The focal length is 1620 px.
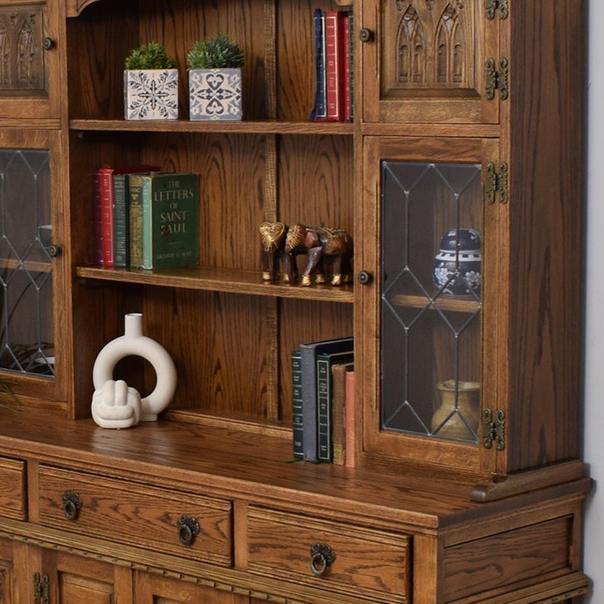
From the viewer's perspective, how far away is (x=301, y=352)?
3355mm

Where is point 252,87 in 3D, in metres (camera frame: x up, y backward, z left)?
(0.49, -3.70, 0.11)

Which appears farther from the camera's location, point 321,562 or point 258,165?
point 258,165

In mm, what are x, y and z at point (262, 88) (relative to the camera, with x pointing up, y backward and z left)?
(480, -3688, 89)

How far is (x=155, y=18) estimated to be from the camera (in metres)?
3.89

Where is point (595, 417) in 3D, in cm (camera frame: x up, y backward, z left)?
(-23, -323, -58)

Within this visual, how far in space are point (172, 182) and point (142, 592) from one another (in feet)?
3.18

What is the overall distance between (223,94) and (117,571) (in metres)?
1.06

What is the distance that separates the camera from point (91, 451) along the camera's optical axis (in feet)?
11.4

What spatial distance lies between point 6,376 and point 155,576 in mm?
844

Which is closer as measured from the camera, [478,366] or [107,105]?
[478,366]

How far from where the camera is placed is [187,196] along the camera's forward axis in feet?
12.5

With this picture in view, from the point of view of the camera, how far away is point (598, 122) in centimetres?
318

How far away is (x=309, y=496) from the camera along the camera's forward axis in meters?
3.03

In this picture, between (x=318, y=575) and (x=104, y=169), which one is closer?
(x=318, y=575)

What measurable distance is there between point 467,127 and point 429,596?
0.86m

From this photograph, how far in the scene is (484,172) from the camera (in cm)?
300

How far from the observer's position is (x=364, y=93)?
316cm

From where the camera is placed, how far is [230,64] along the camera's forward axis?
356 cm

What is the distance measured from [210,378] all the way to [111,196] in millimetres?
494

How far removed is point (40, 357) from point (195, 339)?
38 centimetres
